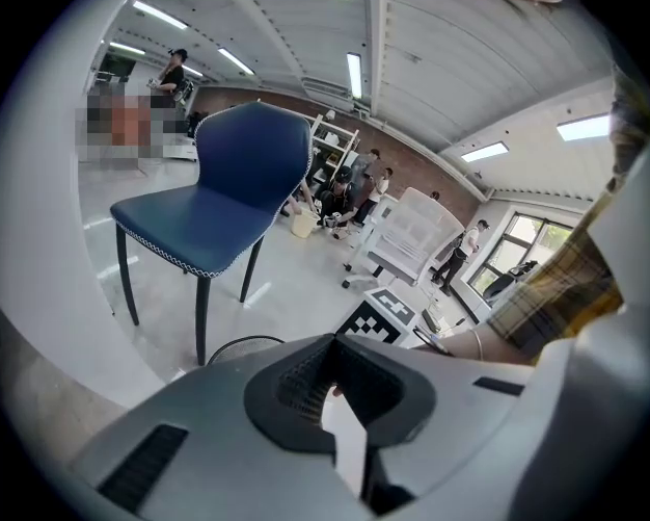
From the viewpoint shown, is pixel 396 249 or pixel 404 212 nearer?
pixel 404 212

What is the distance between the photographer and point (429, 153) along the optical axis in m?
2.888

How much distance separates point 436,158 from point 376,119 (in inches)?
71.29

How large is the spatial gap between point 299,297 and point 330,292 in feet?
0.864

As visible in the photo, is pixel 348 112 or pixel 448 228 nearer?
pixel 448 228

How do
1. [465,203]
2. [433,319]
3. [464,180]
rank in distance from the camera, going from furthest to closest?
1. [465,203]
2. [464,180]
3. [433,319]

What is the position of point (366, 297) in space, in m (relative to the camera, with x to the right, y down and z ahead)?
(0.043, 0.039, 0.158)

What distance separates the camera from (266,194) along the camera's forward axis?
0.523 m

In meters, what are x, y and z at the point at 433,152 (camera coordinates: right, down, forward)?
(2.755, -2.755, 2.997)

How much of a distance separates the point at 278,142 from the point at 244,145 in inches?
4.95

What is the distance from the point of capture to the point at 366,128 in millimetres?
3204

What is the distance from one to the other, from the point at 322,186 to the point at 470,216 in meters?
4.349

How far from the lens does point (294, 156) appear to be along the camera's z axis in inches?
18.19

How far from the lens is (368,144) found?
3.360 meters

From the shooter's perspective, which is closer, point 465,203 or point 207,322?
point 207,322

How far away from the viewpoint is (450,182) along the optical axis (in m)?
3.205

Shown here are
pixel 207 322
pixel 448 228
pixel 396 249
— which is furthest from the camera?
pixel 396 249

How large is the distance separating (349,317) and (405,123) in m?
4.596

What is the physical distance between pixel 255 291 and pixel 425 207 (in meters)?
1.070

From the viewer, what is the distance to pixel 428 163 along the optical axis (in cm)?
319.6

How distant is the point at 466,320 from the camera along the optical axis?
203.8cm

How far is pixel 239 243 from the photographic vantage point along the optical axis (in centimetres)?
35.5

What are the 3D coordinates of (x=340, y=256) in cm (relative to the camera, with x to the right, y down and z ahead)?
(16.5, -4.6, 170.7)
